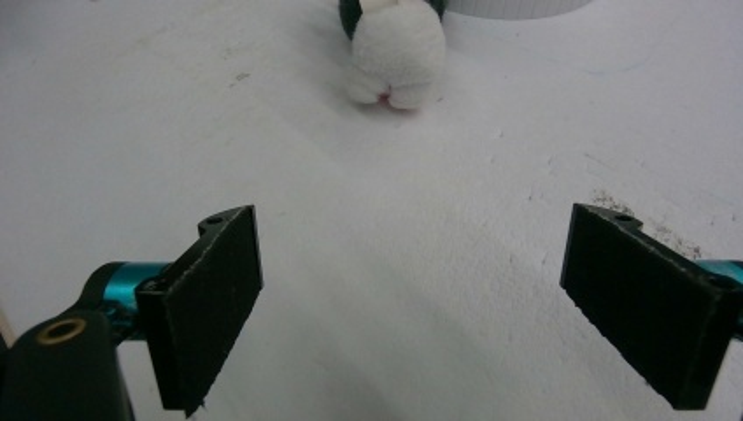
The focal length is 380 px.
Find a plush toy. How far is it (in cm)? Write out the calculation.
Pixel: (395, 48)
Endpoints: (351, 55), (444, 55)
Size in the image = 444 − 351 = 93 px
Real size ≈ 4.6 cm
Distance from the camera = focal length × real size ÷ size in the image = 380 × 4.6 ÷ 93 = 18.8 cm
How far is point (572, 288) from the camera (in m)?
0.102
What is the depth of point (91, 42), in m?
0.278
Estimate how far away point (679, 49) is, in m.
0.243
